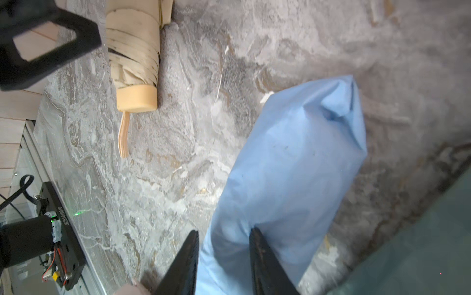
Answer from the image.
What 3D move, in the hand's own frame, puts the fingertips on the bared beige umbrella at (x=134, y=59)?
Options: left: 10 cm, down: 9 cm and forward: 13 cm | right: 10 cm, up: 9 cm and forward: 13 cm | right: 10 cm, down: 9 cm and forward: 13 cm | left: 10 cm, up: 9 cm and forward: 13 cm
Answer:
left: 10 cm, up: 9 cm and forward: 13 cm
